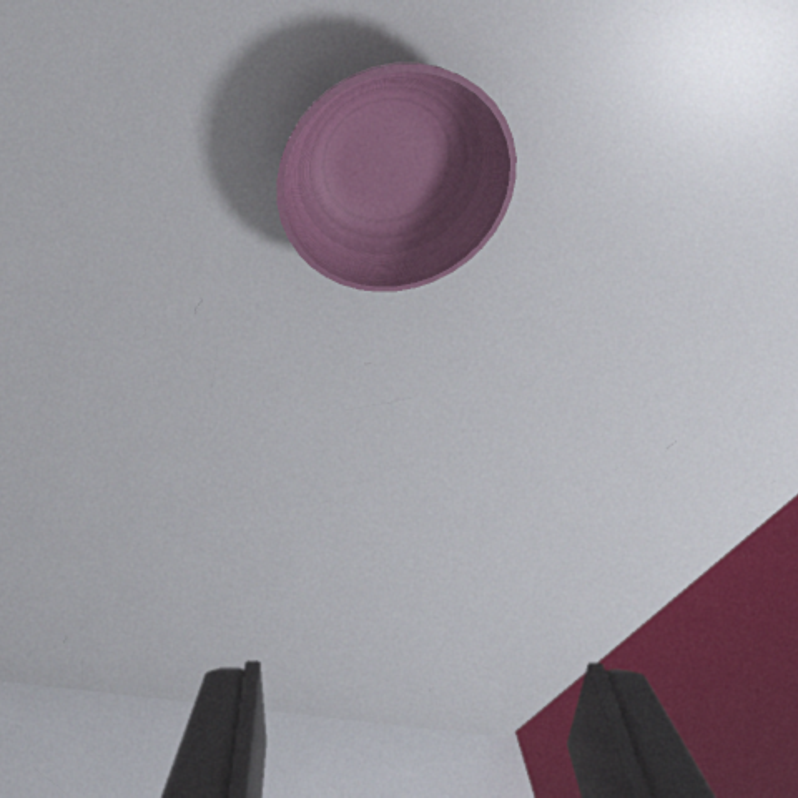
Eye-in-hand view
> How far from the camera would you say the bowl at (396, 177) is? I need it in cm. Format: JSON
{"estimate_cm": 37.3}
> Is my end effector aligned on the bowl inside 1 cm? Format: JSON
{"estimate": false}
> Looking down from my wrist, is the surface at (276, 471) off to my left? Format: JSON
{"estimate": true}
> How far forward, along the gripper's axis, is the surface at (276, 471) from the tips of the jaws? I need it in cm. Format: JSON
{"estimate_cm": 34.5}
